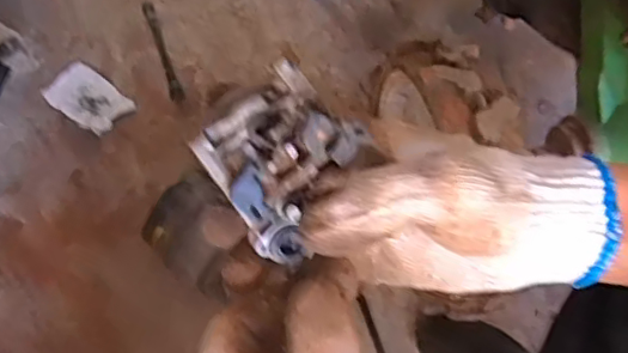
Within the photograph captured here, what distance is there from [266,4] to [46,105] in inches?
15.78

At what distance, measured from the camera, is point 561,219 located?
306 millimetres

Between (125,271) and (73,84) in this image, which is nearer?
(125,271)

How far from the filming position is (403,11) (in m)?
1.117

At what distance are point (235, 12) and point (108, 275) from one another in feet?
1.622

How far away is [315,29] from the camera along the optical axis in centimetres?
110.2

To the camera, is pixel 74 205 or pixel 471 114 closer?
pixel 471 114

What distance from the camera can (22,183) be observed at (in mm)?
929

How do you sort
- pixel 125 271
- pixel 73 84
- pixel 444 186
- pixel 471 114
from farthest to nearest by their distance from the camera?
pixel 73 84
pixel 125 271
pixel 471 114
pixel 444 186

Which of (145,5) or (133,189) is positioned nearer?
(133,189)

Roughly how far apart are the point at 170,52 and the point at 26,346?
51.3 centimetres

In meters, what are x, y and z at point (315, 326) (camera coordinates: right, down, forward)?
(0.000, 0.061, 0.271)

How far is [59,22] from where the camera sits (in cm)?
105.6

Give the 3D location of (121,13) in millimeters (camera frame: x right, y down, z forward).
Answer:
(-319, -270, 1076)

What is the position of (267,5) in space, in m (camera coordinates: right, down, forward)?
(-0.080, -0.288, 1.121)

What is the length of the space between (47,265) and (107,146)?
0.654ft

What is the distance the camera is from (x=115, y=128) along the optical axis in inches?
38.39

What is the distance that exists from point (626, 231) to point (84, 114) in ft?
2.706

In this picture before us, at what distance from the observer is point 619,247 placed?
12.34 inches

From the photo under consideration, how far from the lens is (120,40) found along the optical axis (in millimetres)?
1044

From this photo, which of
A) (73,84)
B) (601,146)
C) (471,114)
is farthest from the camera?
(73,84)

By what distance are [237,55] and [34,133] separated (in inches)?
13.53

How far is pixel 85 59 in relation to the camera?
1023 mm
